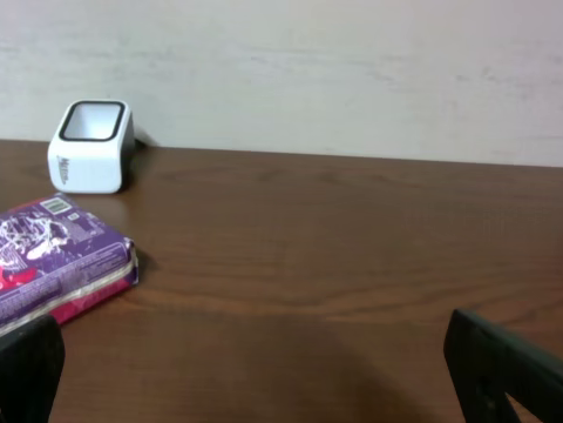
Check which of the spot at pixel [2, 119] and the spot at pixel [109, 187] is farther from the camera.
the spot at pixel [2, 119]
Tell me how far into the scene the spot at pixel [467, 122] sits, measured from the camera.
61.8 cm
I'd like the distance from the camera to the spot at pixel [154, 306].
31.7 cm
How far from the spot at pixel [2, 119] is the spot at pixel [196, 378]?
56.8 cm
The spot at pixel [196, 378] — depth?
26.4 cm
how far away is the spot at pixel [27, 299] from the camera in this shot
24.9 cm
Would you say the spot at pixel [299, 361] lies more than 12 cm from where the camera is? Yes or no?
yes
